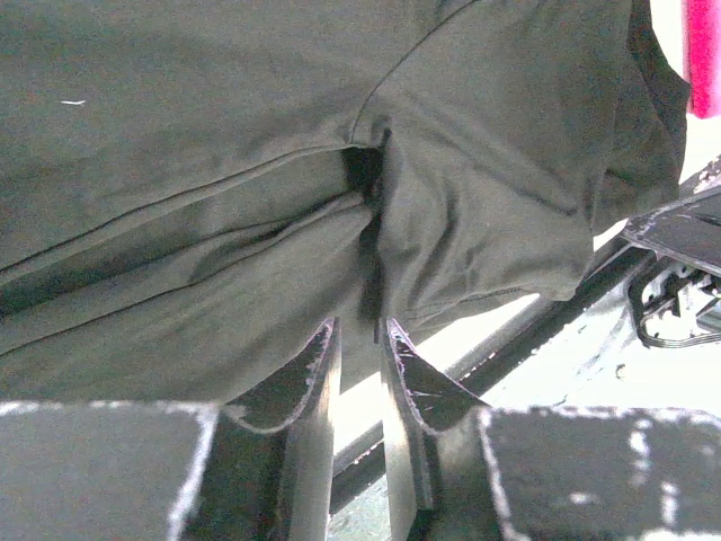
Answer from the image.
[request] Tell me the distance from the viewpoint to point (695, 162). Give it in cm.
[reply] Estimated at 34.4 centimeters.
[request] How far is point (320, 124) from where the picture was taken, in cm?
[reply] Roughly 20.4 centimeters from the viewpoint.
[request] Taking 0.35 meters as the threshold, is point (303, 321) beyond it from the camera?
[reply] No.
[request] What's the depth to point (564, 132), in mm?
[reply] Roughly 269 millimeters.
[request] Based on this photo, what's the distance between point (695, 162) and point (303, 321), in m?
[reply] Close to 0.340 meters.
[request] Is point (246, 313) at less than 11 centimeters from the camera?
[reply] No.
